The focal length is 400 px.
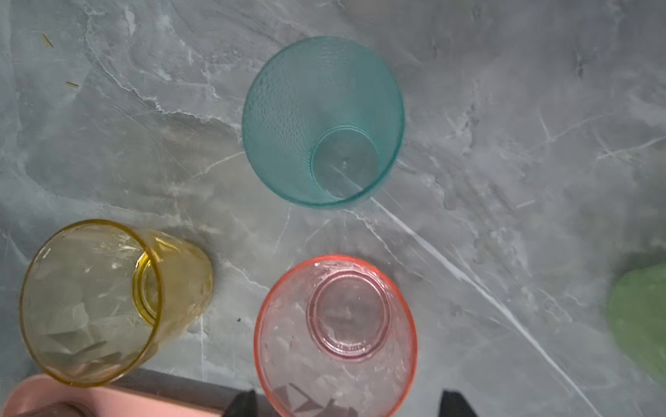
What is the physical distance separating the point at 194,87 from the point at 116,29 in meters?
0.088

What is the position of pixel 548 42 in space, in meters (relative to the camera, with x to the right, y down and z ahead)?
(0.162, -0.118, 0.291)

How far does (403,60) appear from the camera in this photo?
0.304 metres

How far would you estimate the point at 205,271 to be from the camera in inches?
11.47

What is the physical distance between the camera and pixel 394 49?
30.6 cm

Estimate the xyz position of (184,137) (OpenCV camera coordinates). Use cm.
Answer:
(-11.9, -5.5, 32.3)

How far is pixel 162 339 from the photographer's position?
0.747 feet

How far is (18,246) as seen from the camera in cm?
33.3

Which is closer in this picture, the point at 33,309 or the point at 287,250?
the point at 33,309

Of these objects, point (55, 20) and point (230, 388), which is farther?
point (55, 20)

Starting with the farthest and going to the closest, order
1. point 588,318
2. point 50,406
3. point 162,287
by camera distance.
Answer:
1. point 50,406
2. point 588,318
3. point 162,287

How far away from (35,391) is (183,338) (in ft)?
0.386

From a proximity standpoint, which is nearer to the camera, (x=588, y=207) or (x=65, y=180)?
(x=588, y=207)

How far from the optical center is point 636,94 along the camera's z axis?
11.05 inches

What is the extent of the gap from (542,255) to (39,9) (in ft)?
1.499

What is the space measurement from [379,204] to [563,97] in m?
0.154

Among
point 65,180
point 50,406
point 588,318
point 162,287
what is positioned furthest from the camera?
point 65,180

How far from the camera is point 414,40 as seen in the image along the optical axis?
304 millimetres

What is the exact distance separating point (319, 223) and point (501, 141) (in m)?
0.146

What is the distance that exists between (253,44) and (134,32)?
0.106 meters

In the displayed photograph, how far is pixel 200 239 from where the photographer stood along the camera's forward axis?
315 mm

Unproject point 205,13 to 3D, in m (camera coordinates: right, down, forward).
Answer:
(-0.106, -0.154, 0.328)

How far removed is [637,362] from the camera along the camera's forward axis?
269 mm
